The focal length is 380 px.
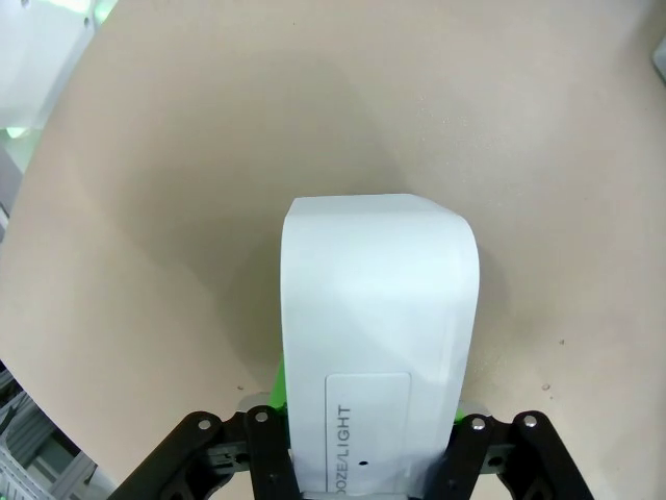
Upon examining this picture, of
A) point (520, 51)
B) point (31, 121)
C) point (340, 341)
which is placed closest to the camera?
point (340, 341)

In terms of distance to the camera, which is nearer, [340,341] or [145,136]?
[340,341]

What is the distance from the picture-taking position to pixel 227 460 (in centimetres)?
10.4

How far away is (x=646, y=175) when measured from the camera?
5.04 inches

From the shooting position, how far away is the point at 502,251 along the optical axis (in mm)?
148

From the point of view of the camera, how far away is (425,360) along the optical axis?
90 millimetres

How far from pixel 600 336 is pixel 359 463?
5.39 inches

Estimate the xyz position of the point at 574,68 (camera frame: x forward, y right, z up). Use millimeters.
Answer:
(122, 102, 80)

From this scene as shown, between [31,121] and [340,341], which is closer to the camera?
[340,341]

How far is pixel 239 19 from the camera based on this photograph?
13.5cm

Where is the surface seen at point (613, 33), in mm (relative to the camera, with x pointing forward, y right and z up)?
(113, 125, 100)

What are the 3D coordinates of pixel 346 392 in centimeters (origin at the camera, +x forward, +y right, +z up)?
(9.2, 0.3, -3.4)

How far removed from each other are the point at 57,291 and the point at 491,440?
0.236 meters

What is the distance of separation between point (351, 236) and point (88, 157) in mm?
155

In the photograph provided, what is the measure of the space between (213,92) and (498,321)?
16.0cm

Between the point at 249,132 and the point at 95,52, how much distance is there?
0.102 m

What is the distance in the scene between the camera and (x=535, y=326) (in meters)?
0.154

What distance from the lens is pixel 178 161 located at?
0.510ft

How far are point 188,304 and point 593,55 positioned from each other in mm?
220

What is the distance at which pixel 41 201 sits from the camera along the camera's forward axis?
0.565 ft

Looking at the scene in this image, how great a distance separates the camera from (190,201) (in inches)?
6.29

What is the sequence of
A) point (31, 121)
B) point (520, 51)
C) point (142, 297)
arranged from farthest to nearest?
1. point (31, 121)
2. point (142, 297)
3. point (520, 51)

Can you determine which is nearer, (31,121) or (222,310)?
(222,310)
